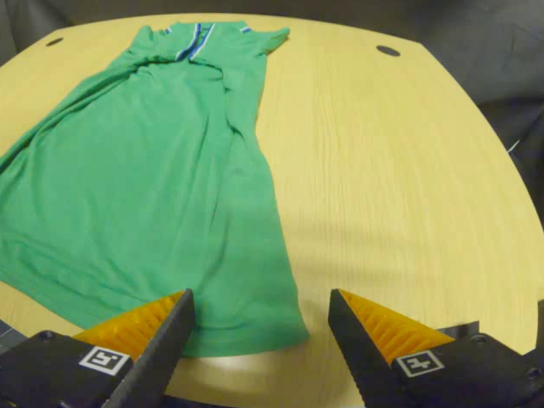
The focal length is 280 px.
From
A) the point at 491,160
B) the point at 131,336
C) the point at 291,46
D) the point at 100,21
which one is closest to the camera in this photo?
the point at 131,336

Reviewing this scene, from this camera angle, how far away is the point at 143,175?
0.744ft

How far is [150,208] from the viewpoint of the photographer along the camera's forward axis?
210 mm

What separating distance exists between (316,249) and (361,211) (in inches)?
2.35

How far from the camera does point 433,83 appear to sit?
1.302 ft

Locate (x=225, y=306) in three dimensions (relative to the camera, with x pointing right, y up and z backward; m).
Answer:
(-0.031, -0.081, -0.177)

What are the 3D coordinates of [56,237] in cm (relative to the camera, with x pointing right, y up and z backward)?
(-18.2, -3.8, -18.0)

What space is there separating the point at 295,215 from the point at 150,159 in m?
0.145

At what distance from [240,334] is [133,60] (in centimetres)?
41.1

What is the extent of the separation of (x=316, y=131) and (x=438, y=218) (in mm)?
166

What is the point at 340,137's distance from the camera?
28.4 centimetres

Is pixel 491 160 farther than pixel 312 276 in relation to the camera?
Yes

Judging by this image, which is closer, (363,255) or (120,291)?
(120,291)

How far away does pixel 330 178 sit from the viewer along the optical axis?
0.252 meters

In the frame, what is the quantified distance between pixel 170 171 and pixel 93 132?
0.388ft

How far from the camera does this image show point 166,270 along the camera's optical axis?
7.27 inches

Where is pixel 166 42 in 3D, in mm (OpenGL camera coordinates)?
(-185, 315, -376)

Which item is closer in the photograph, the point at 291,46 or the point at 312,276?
the point at 312,276

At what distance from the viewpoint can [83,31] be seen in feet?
1.512

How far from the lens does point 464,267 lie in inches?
8.18

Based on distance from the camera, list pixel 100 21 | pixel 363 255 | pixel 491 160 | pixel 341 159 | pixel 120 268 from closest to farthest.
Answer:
pixel 120 268 < pixel 363 255 < pixel 341 159 < pixel 491 160 < pixel 100 21

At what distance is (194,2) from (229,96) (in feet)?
1.556

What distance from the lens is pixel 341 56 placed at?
410 mm
